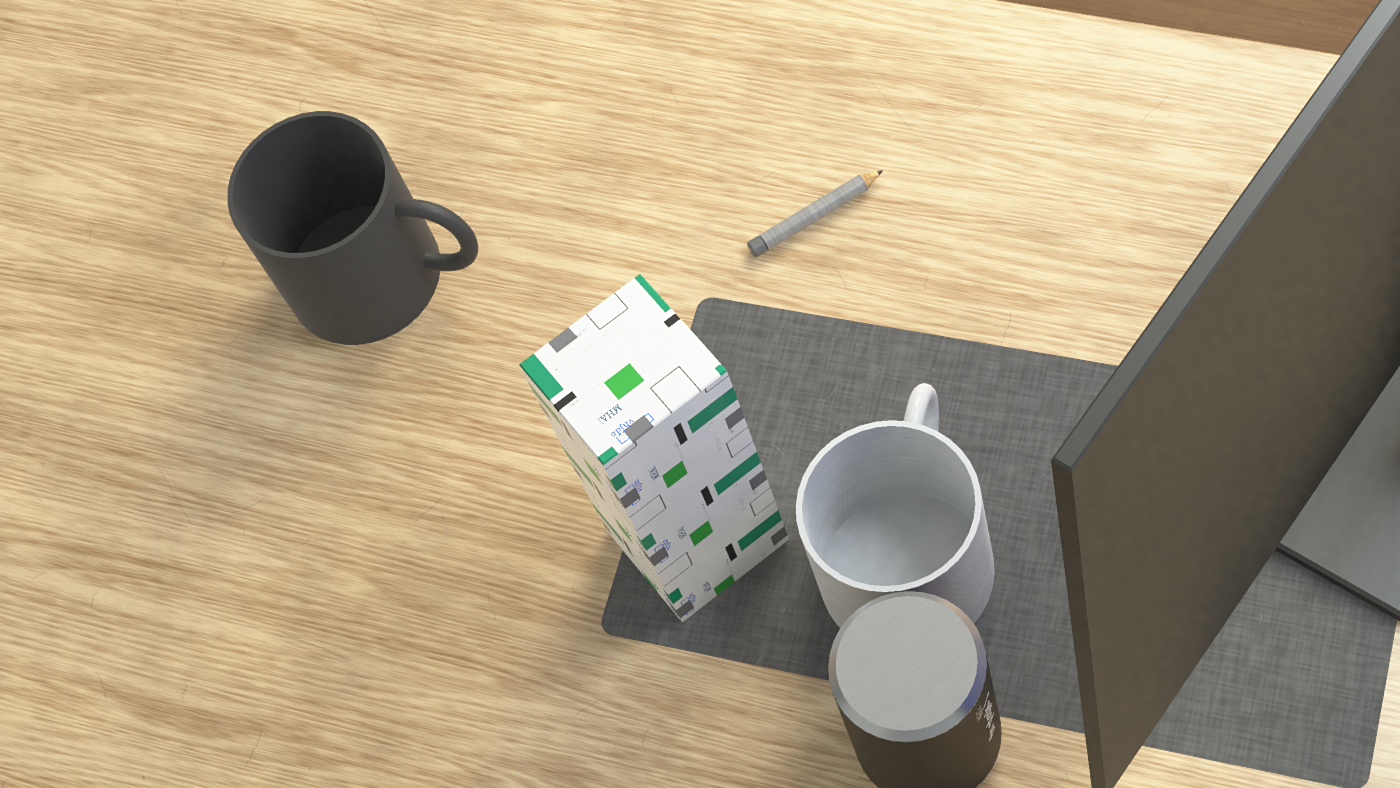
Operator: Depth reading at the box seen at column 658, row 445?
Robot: 1.18 metres
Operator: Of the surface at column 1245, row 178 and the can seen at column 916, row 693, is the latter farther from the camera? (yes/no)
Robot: No
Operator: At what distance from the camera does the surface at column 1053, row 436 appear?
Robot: 1.35 metres
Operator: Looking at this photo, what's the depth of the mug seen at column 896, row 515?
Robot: 1.34 metres
